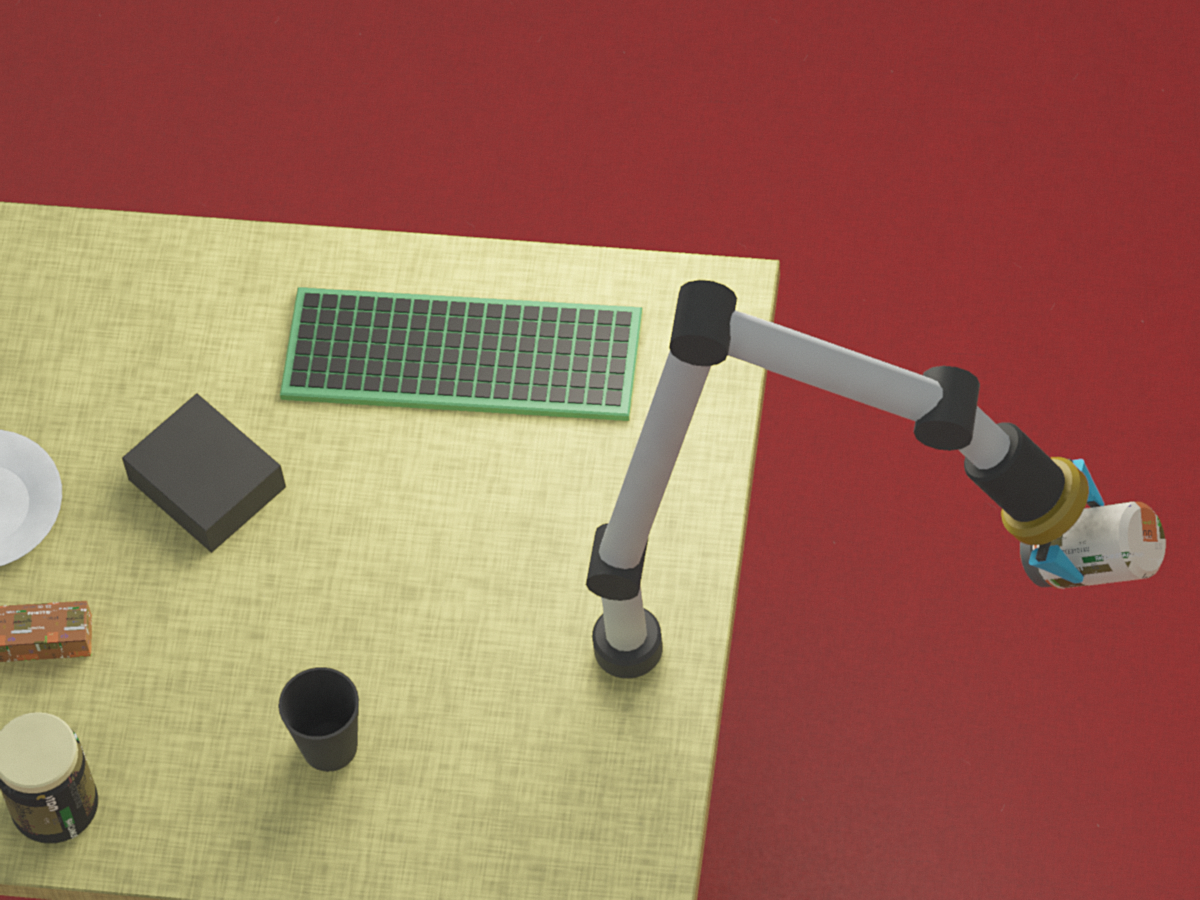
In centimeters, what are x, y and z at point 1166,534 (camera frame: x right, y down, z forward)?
(66.8, 10.0, 564.5)

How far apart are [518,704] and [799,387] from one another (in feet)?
3.88

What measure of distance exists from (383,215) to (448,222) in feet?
0.27

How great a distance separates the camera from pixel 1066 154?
19.430ft

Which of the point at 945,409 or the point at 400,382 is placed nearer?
the point at 945,409

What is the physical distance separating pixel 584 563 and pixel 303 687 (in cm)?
32.3

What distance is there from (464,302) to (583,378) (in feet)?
0.51

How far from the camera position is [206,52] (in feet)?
19.97

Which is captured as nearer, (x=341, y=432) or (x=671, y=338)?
(x=671, y=338)

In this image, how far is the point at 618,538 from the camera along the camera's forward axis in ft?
14.68

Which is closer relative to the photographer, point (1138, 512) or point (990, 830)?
point (1138, 512)

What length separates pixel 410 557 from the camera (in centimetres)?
477.8

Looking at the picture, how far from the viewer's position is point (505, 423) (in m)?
4.85

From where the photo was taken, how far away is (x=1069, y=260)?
230.10 inches

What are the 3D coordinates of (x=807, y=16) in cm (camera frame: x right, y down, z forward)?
(26.2, -54.8, 605.2)

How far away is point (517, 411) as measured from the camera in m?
4.84

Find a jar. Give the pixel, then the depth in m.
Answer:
(46, 778), 4.542 m

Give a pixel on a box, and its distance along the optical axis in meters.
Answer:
(204,472), 4.789 meters

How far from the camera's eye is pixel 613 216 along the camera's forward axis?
5921 mm
